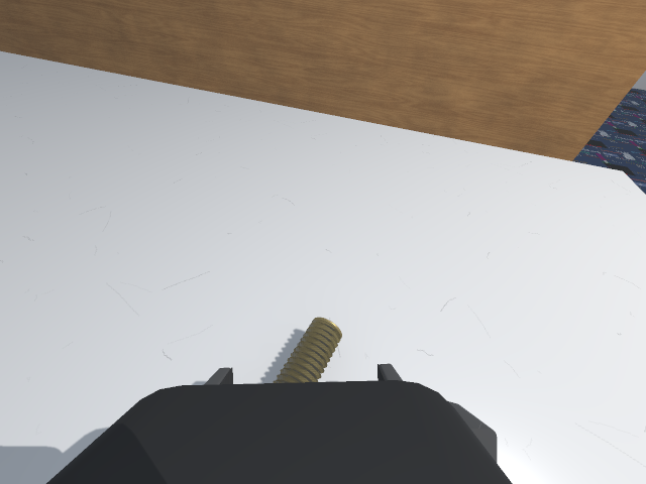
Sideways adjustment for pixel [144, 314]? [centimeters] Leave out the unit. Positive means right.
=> -10.3
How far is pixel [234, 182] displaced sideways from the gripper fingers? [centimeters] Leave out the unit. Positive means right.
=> -8.1
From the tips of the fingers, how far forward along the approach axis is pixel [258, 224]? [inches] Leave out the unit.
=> 4.4
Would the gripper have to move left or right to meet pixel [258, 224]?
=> left
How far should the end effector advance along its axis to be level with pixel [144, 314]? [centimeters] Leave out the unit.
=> 4.5
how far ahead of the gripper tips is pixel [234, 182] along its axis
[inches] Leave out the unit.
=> 6.0
